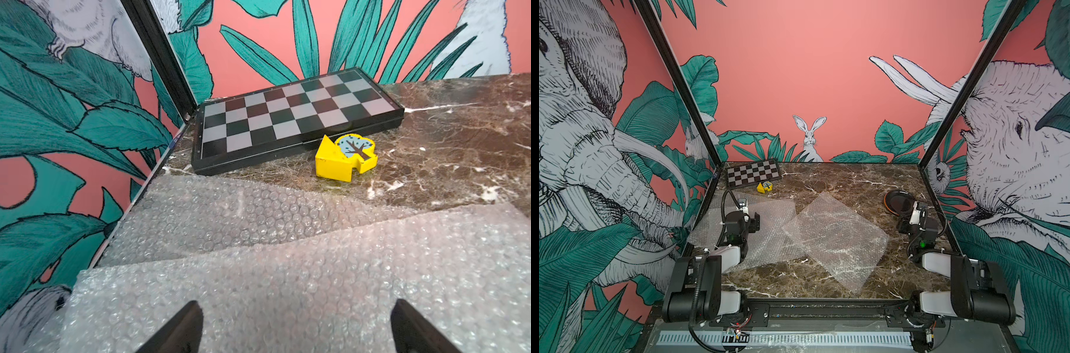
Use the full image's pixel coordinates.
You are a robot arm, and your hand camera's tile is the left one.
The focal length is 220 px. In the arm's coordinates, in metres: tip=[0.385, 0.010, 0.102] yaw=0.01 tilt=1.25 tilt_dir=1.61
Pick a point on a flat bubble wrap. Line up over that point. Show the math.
Flat bubble wrap: pixel (293, 255)
Where the gripper would land: (308, 350)
Gap right in the picture: about -0.011 m
Gap up in the picture: about 0.066 m
Picture right, in the arm's axes = (cos(yaw), sin(yaw)) = (cos(0.01), sin(0.01)) = (1.000, 0.010)
Picture up, in the arm's axes = (-sin(yaw), cos(yaw)) = (-0.010, 1.000)
Move = gap right * picture right + gap up * picture up = -0.011 * (1.000, 0.010) + 0.066 * (-0.010, 1.000) = (-0.012, 0.066) m
New position = tip + move = (0.385, 0.010) + (-0.012, 0.066) = (0.373, 0.076) m
Length of the move = sqrt((-0.012)^2 + 0.066^2) = 0.067 m
Lined up before the move (within 0.02 m)? 0.067 >= 0.02, so no
